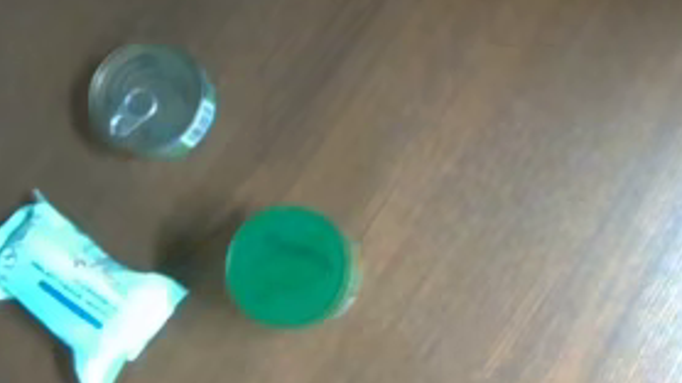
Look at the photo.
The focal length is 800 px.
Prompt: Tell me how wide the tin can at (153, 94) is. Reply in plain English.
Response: About 81 mm across.

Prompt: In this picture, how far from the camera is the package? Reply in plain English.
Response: The depth is 477 mm.

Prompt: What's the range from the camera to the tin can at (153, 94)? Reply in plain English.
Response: 515 mm.

